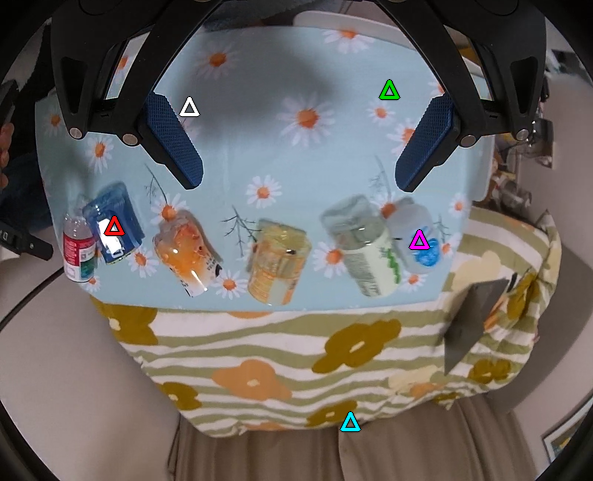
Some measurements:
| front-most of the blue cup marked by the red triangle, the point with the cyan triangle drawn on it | The blue cup marked by the red triangle |
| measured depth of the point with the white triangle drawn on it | 0.199m |
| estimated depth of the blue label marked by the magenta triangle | 0.235m |
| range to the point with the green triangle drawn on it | 0.202m |
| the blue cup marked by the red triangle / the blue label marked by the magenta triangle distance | 0.361m |
